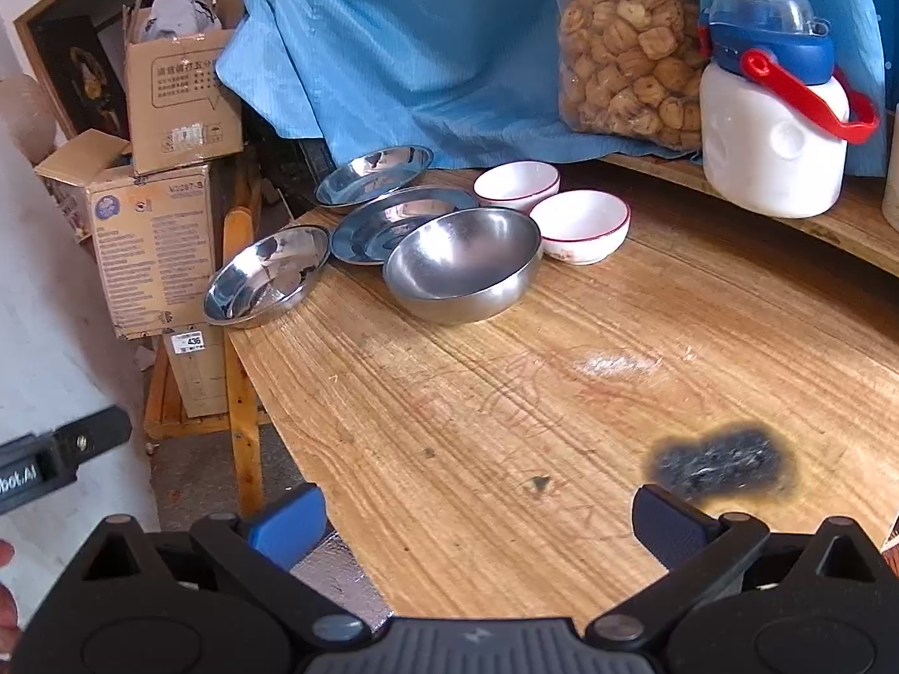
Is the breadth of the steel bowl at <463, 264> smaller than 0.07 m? No
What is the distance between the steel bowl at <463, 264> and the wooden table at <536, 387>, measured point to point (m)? I get 0.139 m.
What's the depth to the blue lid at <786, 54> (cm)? It's 20.0 cm away.
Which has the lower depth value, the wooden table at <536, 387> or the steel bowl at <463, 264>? Closer: the wooden table
